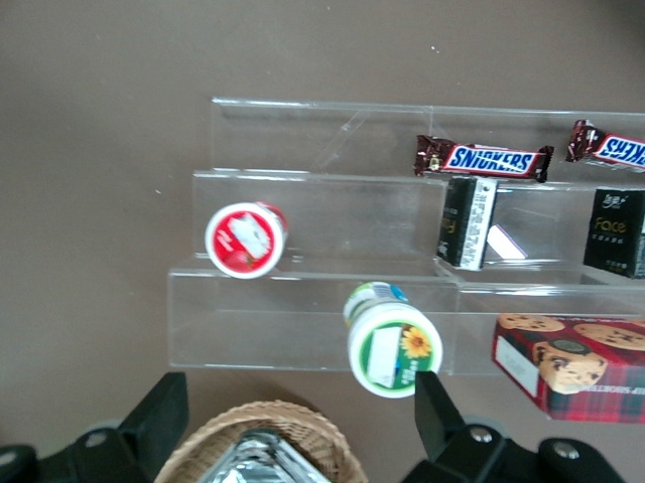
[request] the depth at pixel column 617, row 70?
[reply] 17.0 in
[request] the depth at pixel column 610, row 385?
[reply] 9.1 in
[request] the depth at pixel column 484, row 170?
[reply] 15.6 in
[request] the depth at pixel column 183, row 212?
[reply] 17.4 in
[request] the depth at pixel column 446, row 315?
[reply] 12.3 in
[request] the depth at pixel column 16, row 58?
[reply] 16.4 in
